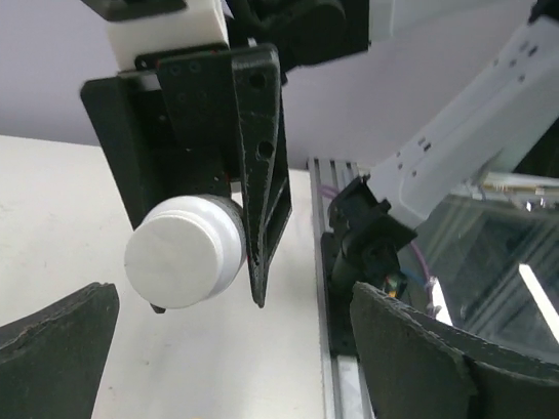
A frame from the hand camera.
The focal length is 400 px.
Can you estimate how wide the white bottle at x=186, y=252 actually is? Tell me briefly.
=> Edge to edge, the white bottle at x=186, y=252 spans 56 mm.
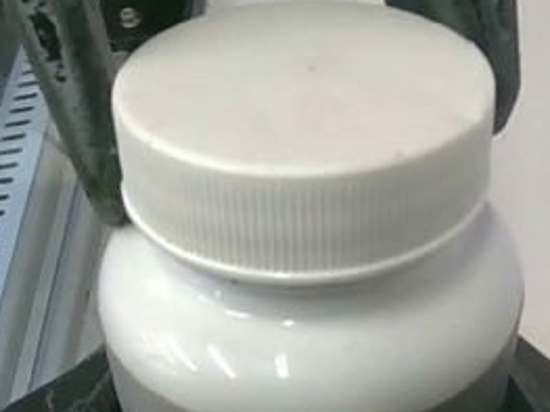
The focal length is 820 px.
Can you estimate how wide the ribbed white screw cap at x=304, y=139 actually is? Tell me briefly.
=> Edge to edge, the ribbed white screw cap at x=304, y=139 spans 36 mm.
